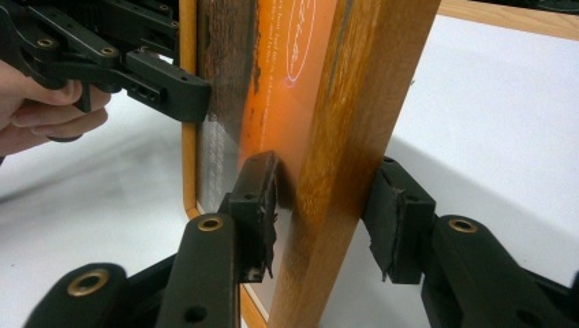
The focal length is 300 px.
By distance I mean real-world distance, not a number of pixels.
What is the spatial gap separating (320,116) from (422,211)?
0.032 metres

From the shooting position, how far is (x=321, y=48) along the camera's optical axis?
0.070 metres

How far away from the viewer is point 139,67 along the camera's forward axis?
0.138 meters

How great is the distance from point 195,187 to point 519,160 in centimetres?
21.0

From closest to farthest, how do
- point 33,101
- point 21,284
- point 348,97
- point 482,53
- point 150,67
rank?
point 348,97, point 150,67, point 33,101, point 21,284, point 482,53

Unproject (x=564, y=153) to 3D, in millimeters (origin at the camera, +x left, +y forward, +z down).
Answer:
(-174, 187, -6)

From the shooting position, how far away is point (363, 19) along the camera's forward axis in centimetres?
5.7

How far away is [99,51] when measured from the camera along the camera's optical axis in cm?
13.2

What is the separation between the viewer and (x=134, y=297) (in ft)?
0.187

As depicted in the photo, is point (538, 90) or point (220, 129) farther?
point (538, 90)

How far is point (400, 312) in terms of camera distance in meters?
0.147

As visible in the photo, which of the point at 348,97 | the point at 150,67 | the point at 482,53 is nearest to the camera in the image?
the point at 348,97

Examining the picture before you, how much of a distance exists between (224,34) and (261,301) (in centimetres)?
10.5

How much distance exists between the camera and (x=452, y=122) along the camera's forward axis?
0.226 metres

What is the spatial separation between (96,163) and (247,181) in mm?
279

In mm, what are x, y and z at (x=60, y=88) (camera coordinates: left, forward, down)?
(107, 138, -35)

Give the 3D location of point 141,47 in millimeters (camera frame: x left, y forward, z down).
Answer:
(90, 180, -71)

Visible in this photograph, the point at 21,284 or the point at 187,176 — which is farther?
the point at 21,284

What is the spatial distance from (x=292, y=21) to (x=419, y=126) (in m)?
0.184

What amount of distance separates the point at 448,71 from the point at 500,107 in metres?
0.062

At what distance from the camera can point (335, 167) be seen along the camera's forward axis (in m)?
0.070

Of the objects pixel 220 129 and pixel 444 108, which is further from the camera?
pixel 444 108

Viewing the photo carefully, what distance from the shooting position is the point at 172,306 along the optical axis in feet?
0.149
